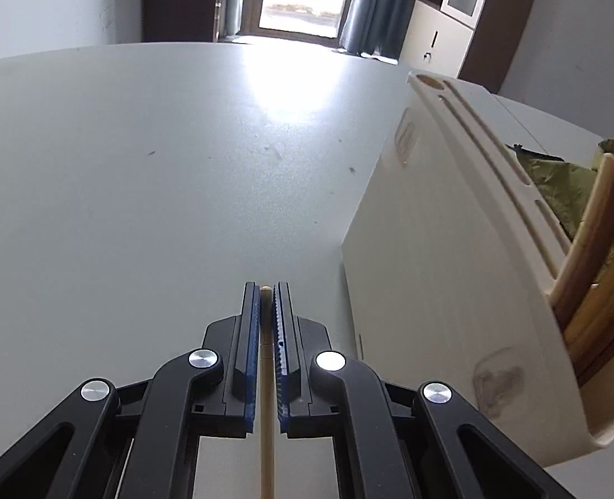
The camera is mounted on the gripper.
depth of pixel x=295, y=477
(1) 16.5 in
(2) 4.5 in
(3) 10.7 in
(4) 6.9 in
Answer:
4
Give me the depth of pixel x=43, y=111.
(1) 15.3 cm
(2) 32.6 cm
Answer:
2
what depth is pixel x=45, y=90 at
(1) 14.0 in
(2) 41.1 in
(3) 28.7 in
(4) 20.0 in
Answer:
1
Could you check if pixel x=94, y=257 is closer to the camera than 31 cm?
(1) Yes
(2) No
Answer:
1
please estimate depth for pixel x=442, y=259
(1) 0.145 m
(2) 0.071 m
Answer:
1
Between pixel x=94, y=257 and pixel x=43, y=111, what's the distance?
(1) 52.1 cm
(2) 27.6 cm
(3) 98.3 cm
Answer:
2
